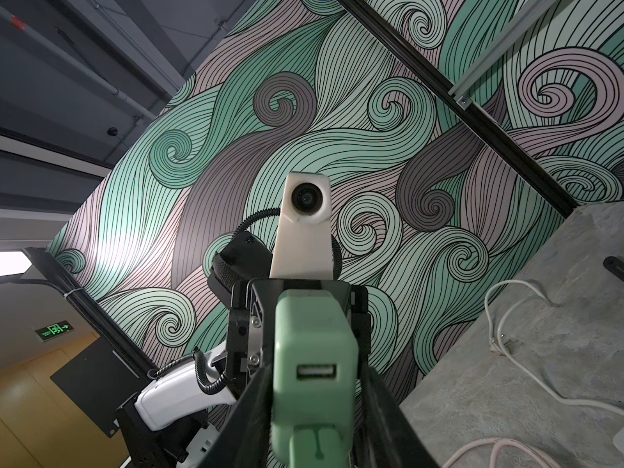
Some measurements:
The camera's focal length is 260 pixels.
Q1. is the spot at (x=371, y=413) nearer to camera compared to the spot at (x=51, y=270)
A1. yes

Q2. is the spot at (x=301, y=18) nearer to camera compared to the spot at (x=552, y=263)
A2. no

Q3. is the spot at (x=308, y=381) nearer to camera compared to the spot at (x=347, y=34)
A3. yes

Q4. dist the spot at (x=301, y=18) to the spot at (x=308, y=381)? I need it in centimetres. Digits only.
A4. 85.4

